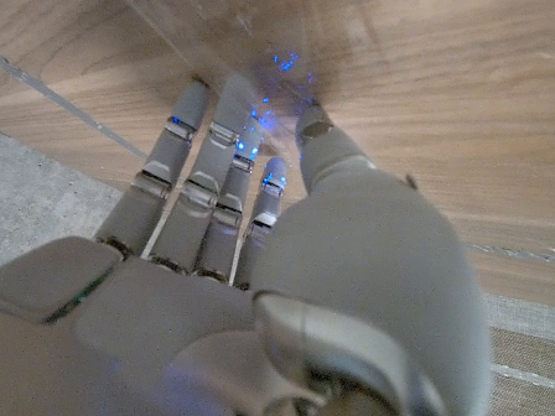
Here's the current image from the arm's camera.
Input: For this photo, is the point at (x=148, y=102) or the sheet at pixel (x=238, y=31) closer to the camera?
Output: The sheet at pixel (x=238, y=31), it seems.
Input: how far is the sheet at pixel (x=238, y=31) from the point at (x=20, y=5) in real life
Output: About 10.4 cm apart.
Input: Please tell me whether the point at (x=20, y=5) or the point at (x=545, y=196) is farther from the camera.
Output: the point at (x=545, y=196)
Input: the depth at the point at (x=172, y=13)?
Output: 9.7 cm.
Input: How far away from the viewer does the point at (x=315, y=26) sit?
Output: 9.2 cm or so.
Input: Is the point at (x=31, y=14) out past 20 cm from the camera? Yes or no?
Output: no
